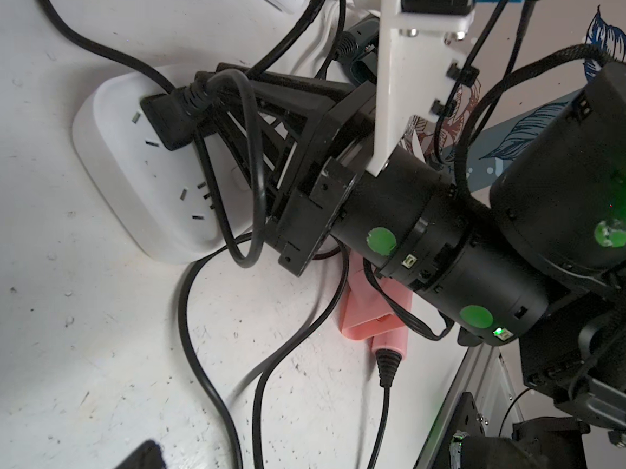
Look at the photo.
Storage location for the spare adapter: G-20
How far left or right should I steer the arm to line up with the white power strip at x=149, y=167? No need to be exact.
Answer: 88 mm left to line up with the white power strip at x=149, y=167.
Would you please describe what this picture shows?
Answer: A black robotic arm with green stickers and several black cables sits over a white surface, next to a white power strip and a pink object.
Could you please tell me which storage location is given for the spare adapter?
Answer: G-20
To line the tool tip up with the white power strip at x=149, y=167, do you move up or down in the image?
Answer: Needs to go up.
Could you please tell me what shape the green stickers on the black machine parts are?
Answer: Round
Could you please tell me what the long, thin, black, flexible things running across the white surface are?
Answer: Cables
